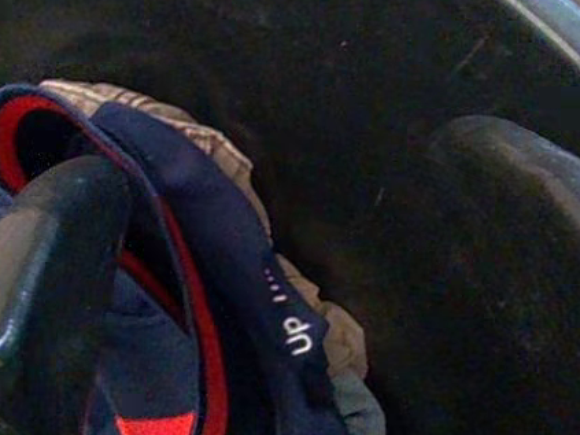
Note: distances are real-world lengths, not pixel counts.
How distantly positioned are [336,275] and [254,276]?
0.045m

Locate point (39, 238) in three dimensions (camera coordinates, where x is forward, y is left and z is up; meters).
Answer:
(0.065, 0.031, -0.003)

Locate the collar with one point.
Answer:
[203,302]

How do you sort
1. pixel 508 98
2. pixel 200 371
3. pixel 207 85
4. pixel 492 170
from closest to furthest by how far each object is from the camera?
pixel 492 170 < pixel 508 98 < pixel 200 371 < pixel 207 85

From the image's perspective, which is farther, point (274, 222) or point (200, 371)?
point (274, 222)

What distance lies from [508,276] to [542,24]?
0.197ft

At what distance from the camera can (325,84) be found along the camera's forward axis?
14.2 centimetres

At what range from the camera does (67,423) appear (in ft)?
0.207

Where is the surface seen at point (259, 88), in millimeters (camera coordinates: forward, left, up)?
(161, 9, 38)

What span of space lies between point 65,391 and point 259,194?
14.4 cm

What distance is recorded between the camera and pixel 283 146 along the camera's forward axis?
0.179 metres

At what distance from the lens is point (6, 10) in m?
0.165

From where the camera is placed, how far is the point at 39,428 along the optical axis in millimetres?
58

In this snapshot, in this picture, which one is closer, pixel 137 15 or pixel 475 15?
pixel 475 15

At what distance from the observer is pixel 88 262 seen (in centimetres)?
7.1

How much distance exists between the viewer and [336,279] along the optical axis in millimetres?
206

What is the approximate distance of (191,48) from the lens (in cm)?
16.2
